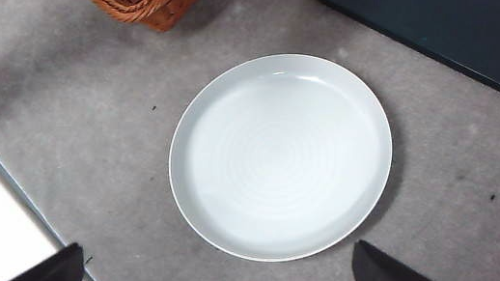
the plate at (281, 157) lateral side relative to the gripper: right
the plate depth along approach from the jaw tips: 24.1 cm
